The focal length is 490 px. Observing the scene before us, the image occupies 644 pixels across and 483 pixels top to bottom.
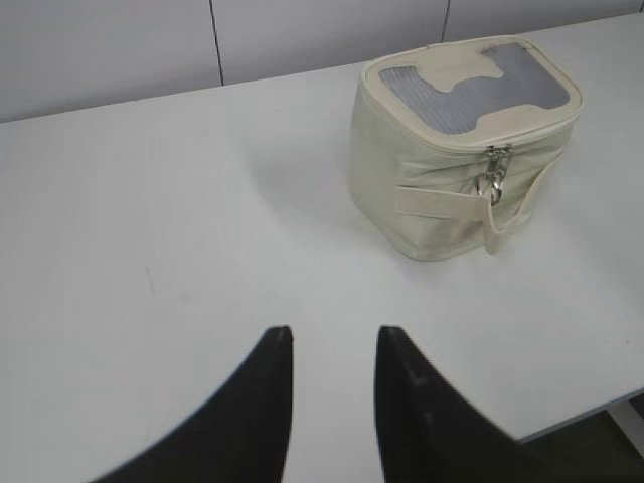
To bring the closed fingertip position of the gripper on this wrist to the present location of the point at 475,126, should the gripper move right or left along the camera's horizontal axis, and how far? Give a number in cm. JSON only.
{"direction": "right", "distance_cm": 11.3}

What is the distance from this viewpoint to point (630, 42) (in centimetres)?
79.8

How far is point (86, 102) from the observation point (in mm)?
647

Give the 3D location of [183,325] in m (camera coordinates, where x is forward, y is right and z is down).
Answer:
(0.416, -0.119, 0.082)

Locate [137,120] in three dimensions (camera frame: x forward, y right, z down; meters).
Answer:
(0.623, -0.235, -0.135)

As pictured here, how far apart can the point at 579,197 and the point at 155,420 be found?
467mm

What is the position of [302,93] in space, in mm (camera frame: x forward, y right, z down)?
(676, -31, -184)

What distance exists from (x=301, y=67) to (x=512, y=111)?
41.1 cm

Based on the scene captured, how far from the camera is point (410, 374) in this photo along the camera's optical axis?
9.2 centimetres

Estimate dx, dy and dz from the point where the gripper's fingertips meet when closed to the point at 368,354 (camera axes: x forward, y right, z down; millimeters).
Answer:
(281, 34, 71)

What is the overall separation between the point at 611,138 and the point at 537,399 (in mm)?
387

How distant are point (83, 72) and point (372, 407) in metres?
0.531

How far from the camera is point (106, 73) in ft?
2.073

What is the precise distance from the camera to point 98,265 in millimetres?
460

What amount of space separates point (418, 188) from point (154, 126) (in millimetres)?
370

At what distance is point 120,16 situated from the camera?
0.589 m

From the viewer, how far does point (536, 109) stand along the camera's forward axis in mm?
394

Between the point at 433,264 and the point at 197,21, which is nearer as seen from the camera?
the point at 433,264

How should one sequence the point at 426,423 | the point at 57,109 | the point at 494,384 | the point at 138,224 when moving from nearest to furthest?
the point at 426,423 → the point at 494,384 → the point at 138,224 → the point at 57,109

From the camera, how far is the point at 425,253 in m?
0.457

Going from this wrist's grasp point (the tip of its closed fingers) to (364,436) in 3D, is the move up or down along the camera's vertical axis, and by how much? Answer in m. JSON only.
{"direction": "down", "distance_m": 0.117}

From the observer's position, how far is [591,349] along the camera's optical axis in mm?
410

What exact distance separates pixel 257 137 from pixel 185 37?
16.6cm

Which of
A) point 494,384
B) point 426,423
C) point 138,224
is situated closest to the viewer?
point 426,423

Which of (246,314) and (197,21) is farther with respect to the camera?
(197,21)

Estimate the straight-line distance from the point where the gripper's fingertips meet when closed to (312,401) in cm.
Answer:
27.1

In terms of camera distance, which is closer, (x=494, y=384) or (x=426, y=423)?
(x=426, y=423)
